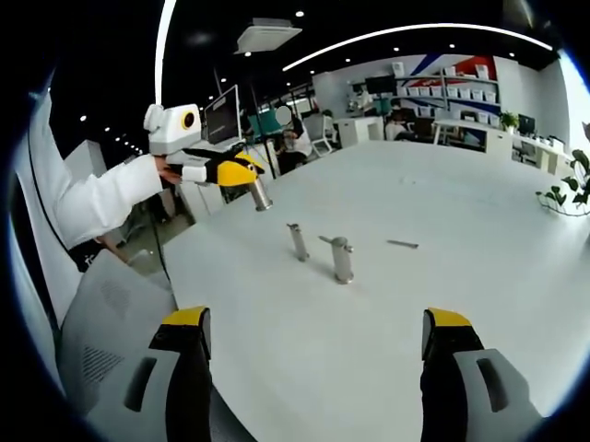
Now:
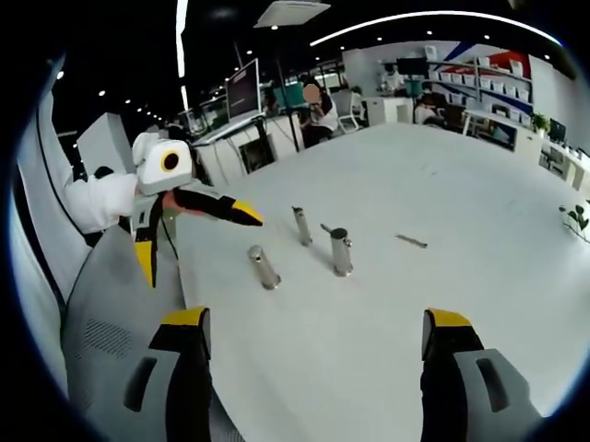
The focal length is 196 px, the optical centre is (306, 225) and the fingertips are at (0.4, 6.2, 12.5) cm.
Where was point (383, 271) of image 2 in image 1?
[381, 274]
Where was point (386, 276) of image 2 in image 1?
[386, 278]
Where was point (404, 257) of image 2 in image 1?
[399, 260]
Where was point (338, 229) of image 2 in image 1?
[338, 238]
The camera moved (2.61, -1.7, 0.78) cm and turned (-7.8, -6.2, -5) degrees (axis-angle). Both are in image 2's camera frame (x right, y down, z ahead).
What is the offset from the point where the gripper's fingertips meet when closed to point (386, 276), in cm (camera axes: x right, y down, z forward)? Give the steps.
Same point in image 1: (386, 278)
Lens distortion: small
Corrected for the turn = (386, 278) rotated by (7.8, 6.2, 5) degrees = (405, 260)
Shift in x = 405 - 386 = 19 px
Pixels from centre = 405 - 306 = 99 px
Depth = (focal length · move right - pixels from centre · move ahead) / shift = (196 · 2.61 - 99 · 0.78) / 19 = (511.56 - 77.22) / 19 = 434.34 / 19 = 22.9 cm
Right of the camera ≈ 10.2 cm
Down from the camera ≈ 6.5 cm
Offset = (right, down, depth) - fingertips = (10.2, 6.5, 22.9) - (0.4, 6.2, 12.5) = (9.8, 0.3, 10.4) cm
If I closed now, would that point be between the fingertips? no
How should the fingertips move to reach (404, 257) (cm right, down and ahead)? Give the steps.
Same point in image 1: (399, 260)
Lens distortion: small
Corrected for the turn = (399, 260) rotated by (7.8, 6.2, 5) degrees = (422, 243)
Shift in x = 422 - 404 = 18 px
Pixels from centre = 422 - 306 = 116 px
Depth = (focal length · move right - pixels from centre · move ahead) / shift = (196 · 2.61 - 116 · 0.78) / 18 = (511.56 - 90.48) / 18 = 421.08 / 18 = 23.4 cm
Right of the camera ≈ 13.0 cm
Down from the camera ≈ 4.2 cm
Offset = (right, down, depth) - fingertips = (13.0, 4.2, 23.4) - (0.4, 6.2, 12.5) = (12.6, -2.0, 10.9) cm
If I closed now, would that point be between the fingertips? no
